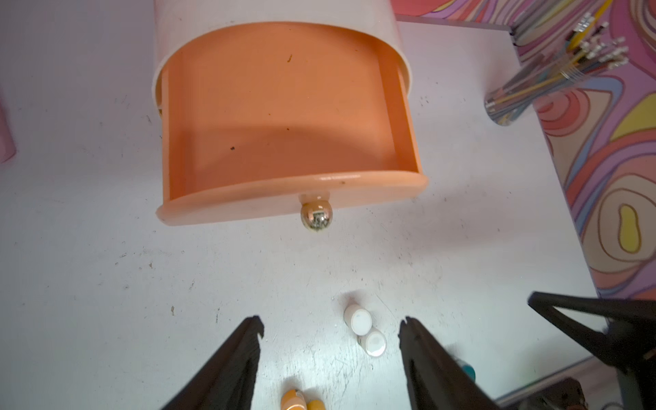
fingertips to the gold knob at (316, 216): 2.5in
